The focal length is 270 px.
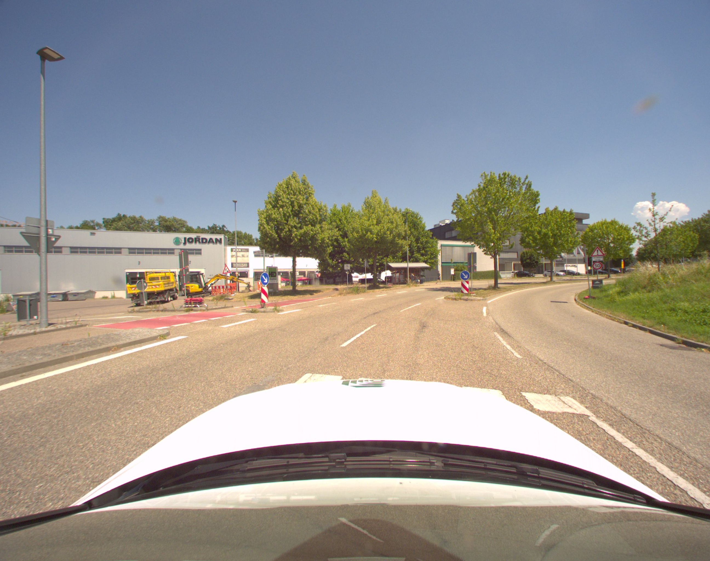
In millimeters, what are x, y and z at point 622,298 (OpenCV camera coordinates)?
(11871, 868, 12013)

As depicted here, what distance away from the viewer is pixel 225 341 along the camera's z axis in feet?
20.9

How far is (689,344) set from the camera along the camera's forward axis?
5.95 m

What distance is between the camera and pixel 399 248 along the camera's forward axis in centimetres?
2460

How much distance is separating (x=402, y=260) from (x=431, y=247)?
5924 mm

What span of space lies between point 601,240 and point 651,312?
3692 cm

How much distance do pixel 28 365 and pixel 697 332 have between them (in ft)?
44.8

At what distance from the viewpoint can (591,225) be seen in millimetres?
37657

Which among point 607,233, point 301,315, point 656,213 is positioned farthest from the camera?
point 607,233

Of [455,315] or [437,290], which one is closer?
[455,315]

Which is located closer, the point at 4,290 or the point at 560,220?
the point at 560,220

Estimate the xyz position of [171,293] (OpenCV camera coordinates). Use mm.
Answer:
(-18085, 1402, 25536)

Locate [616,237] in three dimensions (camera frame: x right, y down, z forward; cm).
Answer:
(3406, -547, 3524)

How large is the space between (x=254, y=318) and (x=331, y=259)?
25.3 meters

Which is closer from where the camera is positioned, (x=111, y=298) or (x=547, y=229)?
(x=547, y=229)

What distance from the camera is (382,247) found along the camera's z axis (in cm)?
2406

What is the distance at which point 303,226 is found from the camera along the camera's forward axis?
2194 cm

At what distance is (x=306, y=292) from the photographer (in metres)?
25.5

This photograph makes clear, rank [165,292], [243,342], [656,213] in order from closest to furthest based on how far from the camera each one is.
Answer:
[243,342] < [656,213] < [165,292]

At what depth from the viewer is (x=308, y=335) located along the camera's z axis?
6986mm

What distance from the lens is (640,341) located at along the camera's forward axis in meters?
6.32

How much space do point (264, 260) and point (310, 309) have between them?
48.8 meters

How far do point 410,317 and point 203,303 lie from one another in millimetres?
11499
